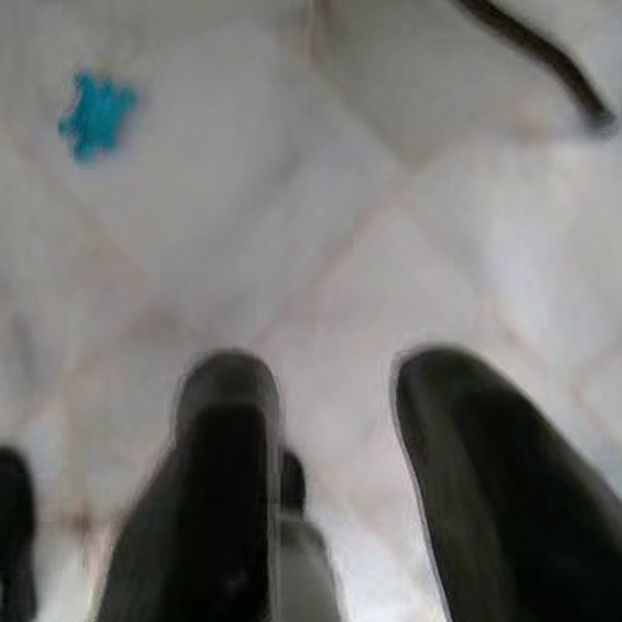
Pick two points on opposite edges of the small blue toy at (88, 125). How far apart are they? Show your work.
Real size ~ 9.1 cm
Opposite edges: (74, 157), (111, 77)
Size in pixels = sqrt((111 - 74)**2 + (157 - 77)**2) = 88 px
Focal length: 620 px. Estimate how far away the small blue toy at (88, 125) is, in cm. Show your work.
Distance from the camera = focal length * real size / size in pixels = 620 * 9.1 / 88 = 64.1 cm
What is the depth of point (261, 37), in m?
0.65
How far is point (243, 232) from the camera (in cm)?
63.7
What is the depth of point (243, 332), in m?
0.63
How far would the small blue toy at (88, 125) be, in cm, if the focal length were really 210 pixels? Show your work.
Distance from the camera = focal length * real size / size in pixels = 210 * 9.1 / 88 = 21.7 cm
